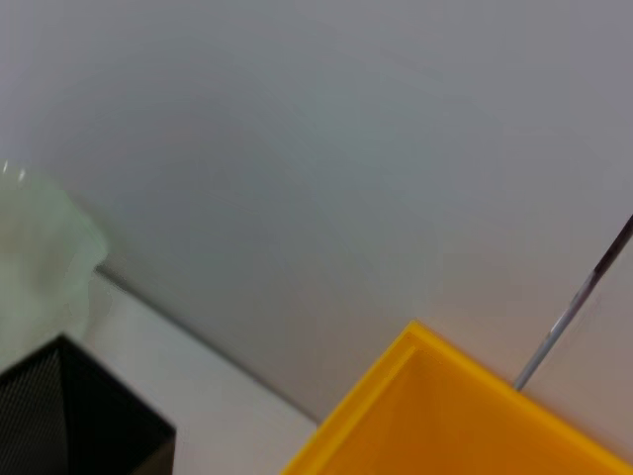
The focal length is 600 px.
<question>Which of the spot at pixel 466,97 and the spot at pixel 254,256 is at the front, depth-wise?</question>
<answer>the spot at pixel 466,97</answer>
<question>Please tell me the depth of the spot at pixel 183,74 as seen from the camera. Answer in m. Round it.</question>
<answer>0.31 m</answer>
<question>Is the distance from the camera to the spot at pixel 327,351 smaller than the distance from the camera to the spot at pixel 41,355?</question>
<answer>no</answer>
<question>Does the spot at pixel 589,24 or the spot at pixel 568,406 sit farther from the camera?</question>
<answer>the spot at pixel 568,406</answer>
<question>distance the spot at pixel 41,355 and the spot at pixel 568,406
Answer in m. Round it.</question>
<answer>0.24 m</answer>
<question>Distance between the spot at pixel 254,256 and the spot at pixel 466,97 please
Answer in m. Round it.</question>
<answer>0.16 m</answer>
